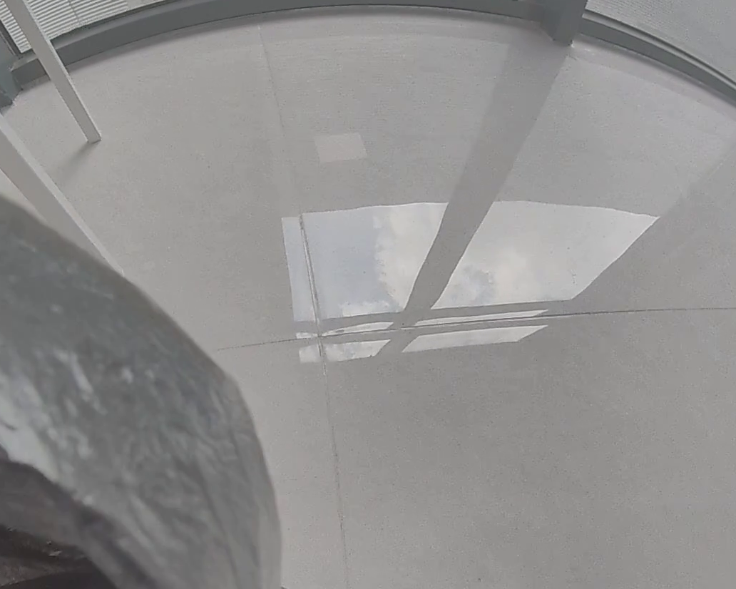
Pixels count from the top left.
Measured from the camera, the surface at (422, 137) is 624 millimeters away.
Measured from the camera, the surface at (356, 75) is 709 millimeters away.
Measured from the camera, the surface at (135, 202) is 502 millimeters away.
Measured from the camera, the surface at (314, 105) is 645 millimeters away.
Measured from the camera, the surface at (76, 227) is 329 millimeters away.
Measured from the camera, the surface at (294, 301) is 442 millimeters away.
